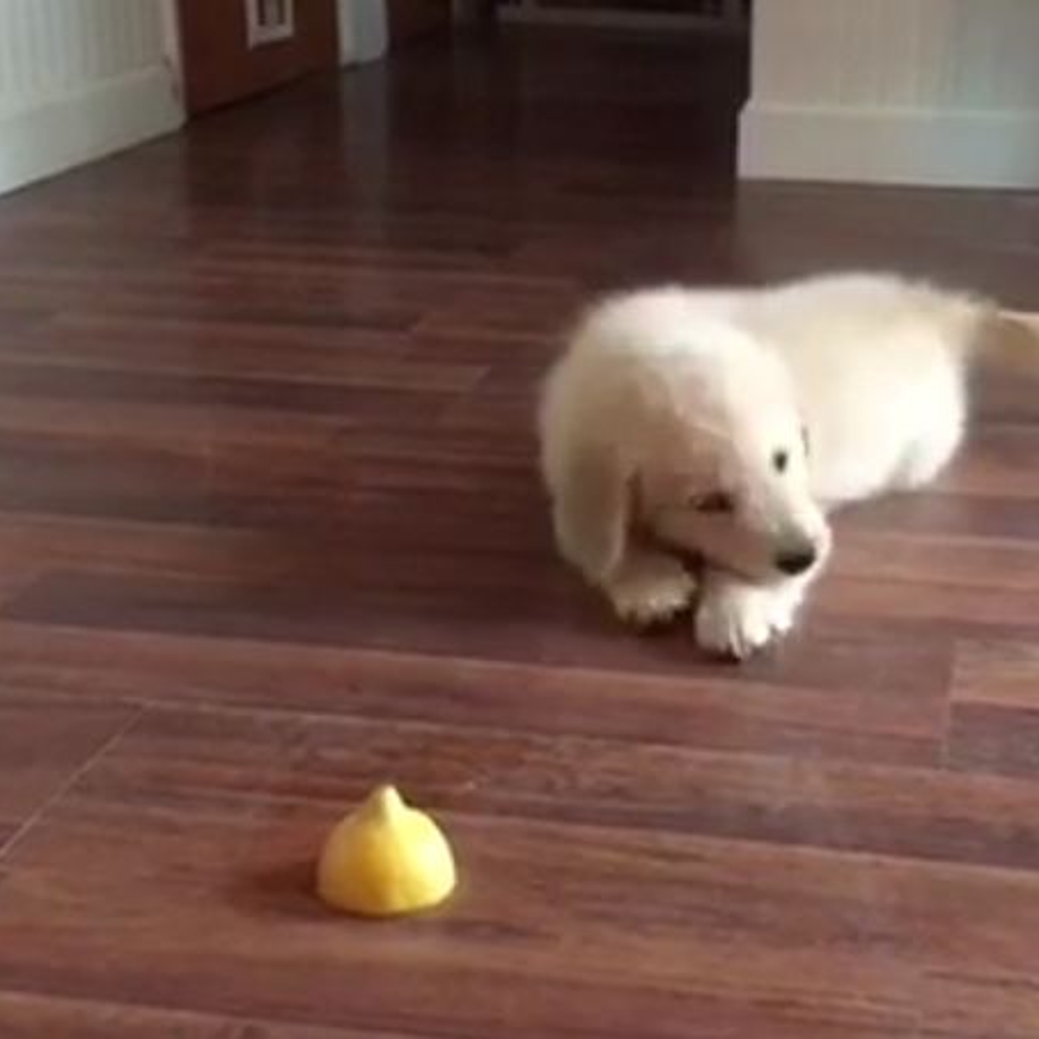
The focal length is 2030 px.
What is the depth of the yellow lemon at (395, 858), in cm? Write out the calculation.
Opposite edges: (316, 867), (456, 866)
Physical span ≈ 7.4 cm
Span in the image = √((456 − 316)² + (867 − 866)²) = 140 px
Depth = focal length × physical span / span in the image = 2030 × 7.4 / 140 = 107.3 cm
